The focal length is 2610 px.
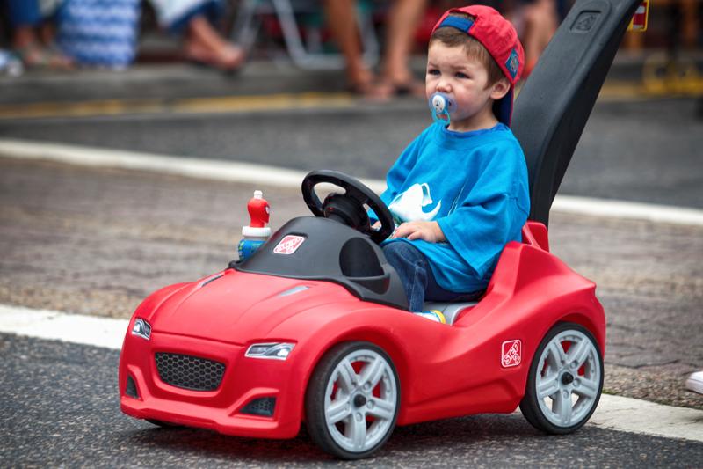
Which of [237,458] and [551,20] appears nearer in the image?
[237,458]

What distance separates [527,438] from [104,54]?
1747cm

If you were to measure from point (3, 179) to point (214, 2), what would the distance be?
795 centimetres

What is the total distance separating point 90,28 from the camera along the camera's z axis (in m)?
24.0

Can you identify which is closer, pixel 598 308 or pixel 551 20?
pixel 598 308

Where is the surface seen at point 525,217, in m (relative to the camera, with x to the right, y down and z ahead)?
(0.52, -0.05, 7.73)

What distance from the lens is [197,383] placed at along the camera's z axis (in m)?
6.82

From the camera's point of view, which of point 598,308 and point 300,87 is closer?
point 598,308

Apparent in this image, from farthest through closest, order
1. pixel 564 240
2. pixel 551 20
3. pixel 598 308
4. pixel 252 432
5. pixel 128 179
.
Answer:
pixel 551 20 → pixel 128 179 → pixel 564 240 → pixel 598 308 → pixel 252 432

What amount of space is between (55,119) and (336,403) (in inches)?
611

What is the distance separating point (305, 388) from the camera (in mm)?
6594

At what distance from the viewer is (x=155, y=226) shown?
14523 mm

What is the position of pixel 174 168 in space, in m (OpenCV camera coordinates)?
(-1.25, -0.46, 18.37)

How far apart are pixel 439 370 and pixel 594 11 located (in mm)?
1881

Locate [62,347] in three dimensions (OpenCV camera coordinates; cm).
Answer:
(-104, 41, 940)

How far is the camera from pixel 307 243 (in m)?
7.14

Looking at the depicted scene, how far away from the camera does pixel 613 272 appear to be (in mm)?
12672

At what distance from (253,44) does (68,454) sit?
77.1ft

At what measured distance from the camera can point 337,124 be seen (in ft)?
75.7

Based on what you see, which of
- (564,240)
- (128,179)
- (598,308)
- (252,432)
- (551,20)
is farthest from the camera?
(551,20)

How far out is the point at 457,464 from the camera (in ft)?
22.8

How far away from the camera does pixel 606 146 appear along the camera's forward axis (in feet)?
72.3

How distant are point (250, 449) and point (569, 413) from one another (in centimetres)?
103
